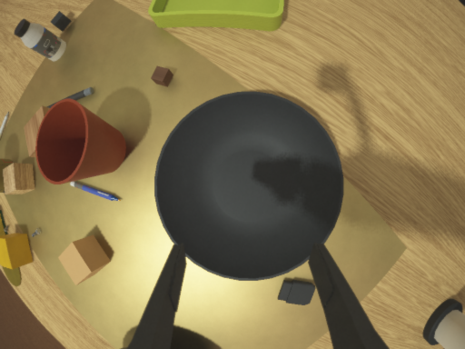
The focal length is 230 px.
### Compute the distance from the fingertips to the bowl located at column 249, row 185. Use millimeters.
132 mm

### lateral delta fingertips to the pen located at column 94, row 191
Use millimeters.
193 mm to the left

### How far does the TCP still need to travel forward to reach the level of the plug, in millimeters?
64 mm

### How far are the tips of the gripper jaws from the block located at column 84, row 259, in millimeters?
229 mm

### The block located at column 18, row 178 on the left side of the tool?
Yes

